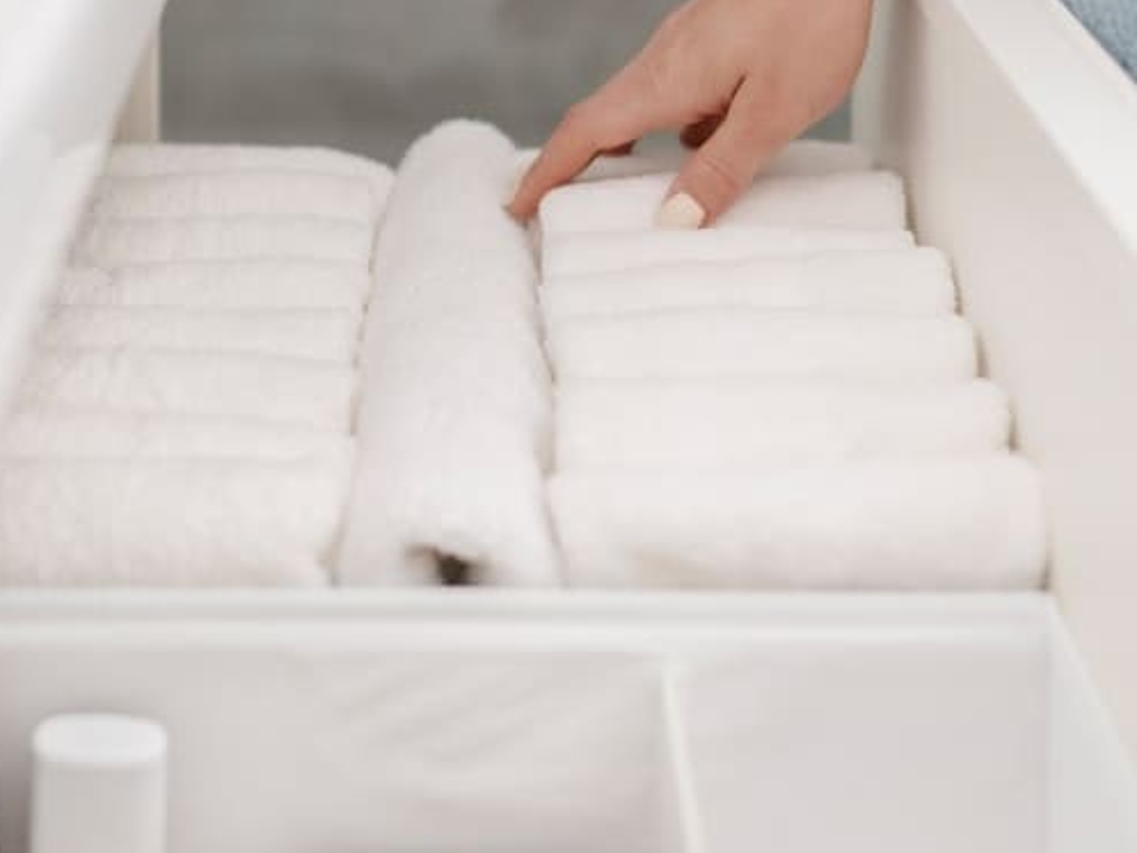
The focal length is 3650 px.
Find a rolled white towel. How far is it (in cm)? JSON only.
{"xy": [808, 527], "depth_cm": 109.9}
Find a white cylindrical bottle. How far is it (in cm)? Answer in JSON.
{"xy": [97, 824], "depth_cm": 101.5}
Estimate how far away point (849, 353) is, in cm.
122.5
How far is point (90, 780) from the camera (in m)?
1.012
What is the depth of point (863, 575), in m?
1.101
